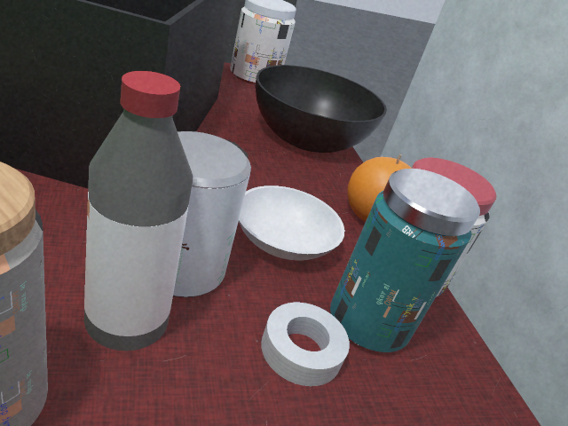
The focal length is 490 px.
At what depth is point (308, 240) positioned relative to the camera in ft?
1.568

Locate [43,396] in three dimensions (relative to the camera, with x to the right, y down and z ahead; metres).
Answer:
(-0.136, 0.104, 0.271)

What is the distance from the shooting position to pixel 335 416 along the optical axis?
33.0 centimetres

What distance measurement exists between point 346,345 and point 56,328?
20.3 cm

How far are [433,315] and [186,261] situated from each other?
22.5 centimetres

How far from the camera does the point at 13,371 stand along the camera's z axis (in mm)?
228

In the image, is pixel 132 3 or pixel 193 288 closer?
pixel 193 288

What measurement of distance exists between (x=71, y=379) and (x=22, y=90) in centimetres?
25.7

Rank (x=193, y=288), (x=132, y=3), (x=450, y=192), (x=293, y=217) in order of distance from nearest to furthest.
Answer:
(x=450, y=192), (x=193, y=288), (x=293, y=217), (x=132, y=3)

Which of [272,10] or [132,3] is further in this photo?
[272,10]

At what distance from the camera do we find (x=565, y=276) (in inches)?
24.44

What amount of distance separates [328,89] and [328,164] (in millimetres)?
146

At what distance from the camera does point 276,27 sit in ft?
2.436

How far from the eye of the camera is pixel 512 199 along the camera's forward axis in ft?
2.325

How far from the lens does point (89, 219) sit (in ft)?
0.923

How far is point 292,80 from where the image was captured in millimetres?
705

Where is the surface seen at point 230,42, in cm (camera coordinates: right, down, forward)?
(-11.2, -35.5, 102.2)
